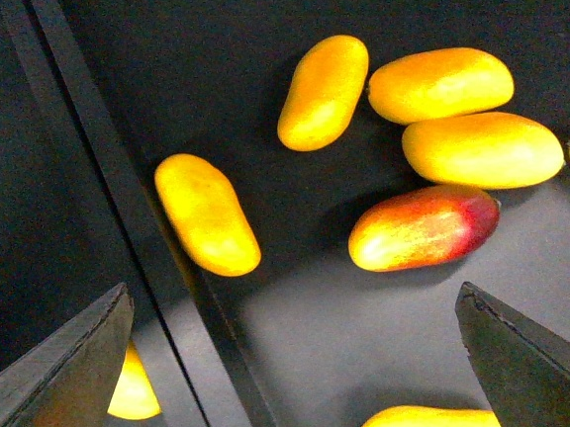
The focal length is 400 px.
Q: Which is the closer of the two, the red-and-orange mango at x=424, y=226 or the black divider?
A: the red-and-orange mango
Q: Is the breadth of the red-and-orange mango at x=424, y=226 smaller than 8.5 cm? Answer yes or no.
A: yes
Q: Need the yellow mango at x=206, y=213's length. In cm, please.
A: approximately 11.7 cm
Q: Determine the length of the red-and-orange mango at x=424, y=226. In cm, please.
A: approximately 11.8 cm
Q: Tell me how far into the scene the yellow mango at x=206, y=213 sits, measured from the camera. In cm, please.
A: approximately 32.7 cm
